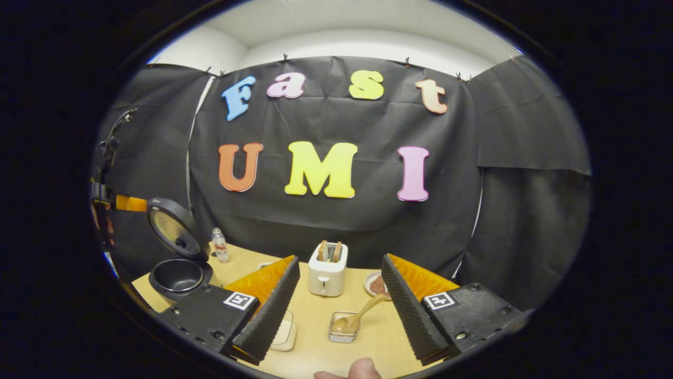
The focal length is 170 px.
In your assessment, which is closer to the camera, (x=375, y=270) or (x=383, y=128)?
(x=375, y=270)

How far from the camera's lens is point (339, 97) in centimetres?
81.4

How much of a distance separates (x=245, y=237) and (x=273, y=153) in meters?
0.58

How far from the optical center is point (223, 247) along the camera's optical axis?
598 millimetres

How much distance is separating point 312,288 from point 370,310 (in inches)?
8.82

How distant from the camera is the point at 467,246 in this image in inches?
29.89

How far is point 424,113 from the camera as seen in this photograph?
775 millimetres

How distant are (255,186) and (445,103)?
1.27m

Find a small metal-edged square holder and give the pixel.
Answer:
(343, 329)

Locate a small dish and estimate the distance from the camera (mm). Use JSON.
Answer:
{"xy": [375, 286], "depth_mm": 562}

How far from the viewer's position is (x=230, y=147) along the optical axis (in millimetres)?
827

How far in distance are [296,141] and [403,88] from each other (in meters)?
0.74

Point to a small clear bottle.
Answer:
(219, 245)

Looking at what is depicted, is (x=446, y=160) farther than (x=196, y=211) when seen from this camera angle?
No

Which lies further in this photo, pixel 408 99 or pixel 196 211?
pixel 196 211

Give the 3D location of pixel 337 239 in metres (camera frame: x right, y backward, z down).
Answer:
(-0.007, -0.839, 0.270)

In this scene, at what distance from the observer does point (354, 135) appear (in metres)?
0.83

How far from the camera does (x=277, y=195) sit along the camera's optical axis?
85.3 cm

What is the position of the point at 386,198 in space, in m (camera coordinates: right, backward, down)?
(0.237, -0.810, 0.033)

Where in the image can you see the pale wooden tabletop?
(316, 337)

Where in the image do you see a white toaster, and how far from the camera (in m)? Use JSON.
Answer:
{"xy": [327, 273], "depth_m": 0.491}

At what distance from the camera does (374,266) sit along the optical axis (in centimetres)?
83.1
